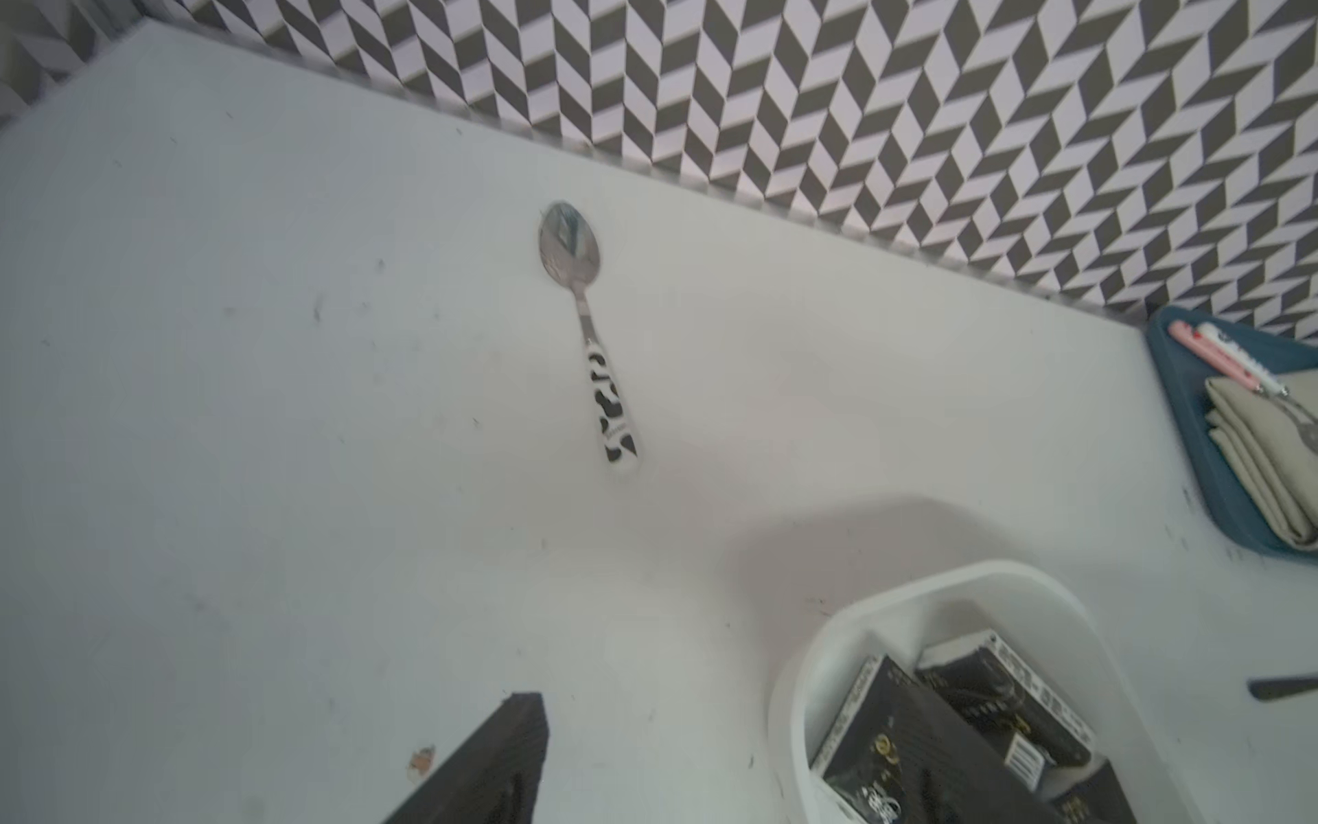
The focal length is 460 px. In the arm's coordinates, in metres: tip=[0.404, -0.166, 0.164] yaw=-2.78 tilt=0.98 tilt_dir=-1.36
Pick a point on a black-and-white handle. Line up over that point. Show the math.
Black-and-white handle: at (610, 404)
Where the gripper would land: (613, 691)
Offset right in the picture ≈ -0.011 m
Offset up in the picture ≈ 0.142 m
Picture right, in the arm's axes = (cos(yaw), sin(yaw)) = (cos(-2.78), sin(-2.78)) = (-0.935, -0.354)
Picture up, in the arm's axes = (-sin(yaw), cos(yaw)) = (0.354, -0.935)
Move = offset right * picture right + offset up * picture up = -0.011 * (-0.935, -0.354) + 0.142 * (0.354, -0.935) = (0.061, -0.129) m
Target = tip + move = (0.404, -0.166) + (0.061, -0.129) = (0.465, -0.295) m
Length of the move = sqrt(0.061^2 + (-0.129)^2) = 0.143 m
Lined up before the move (within 0.02 m)? 0.143 >= 0.02, so no
